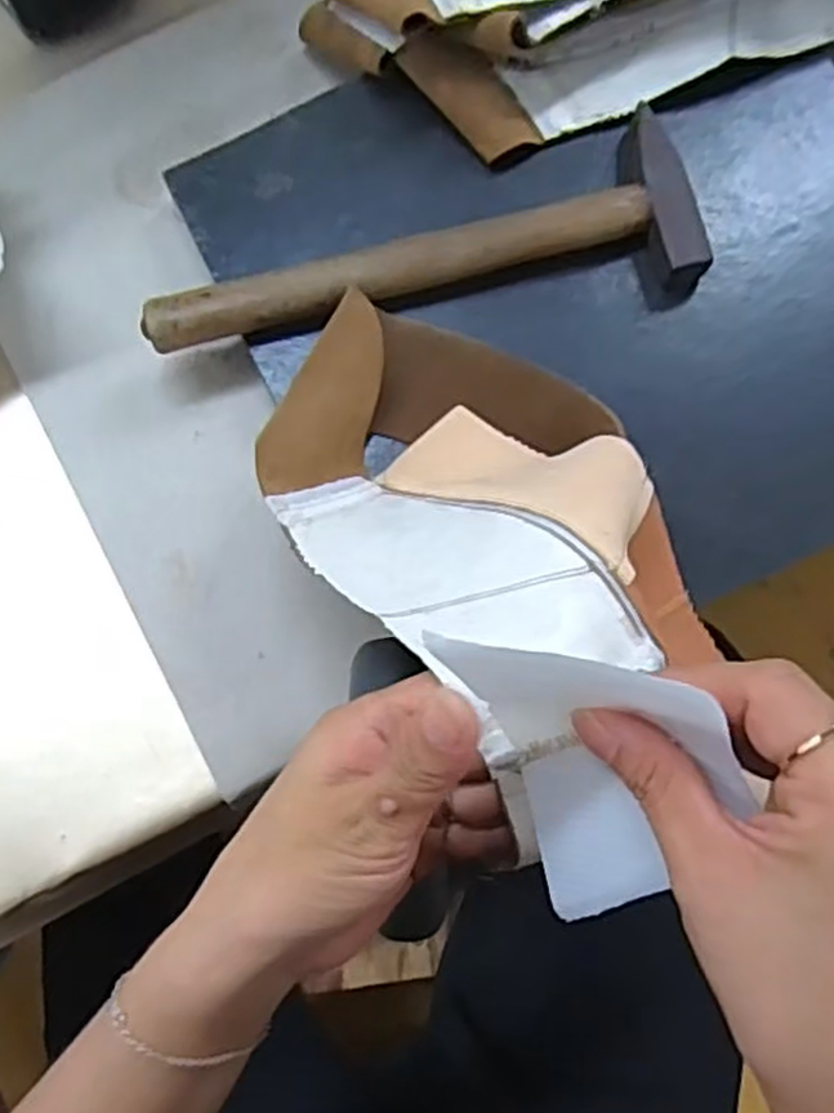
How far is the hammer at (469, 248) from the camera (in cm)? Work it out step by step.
Edges: (162, 353), (678, 151)
Physical span parallel to the image plane ≈ 25.7 cm
Apparent span = √((678 - 162)² + (353 - 151)²) = 554 px
Focal length ≈ 870 px
Distance from the camera = focal length · physical span / apparent span = 870 · 25.7 / 554 = 40.4 cm
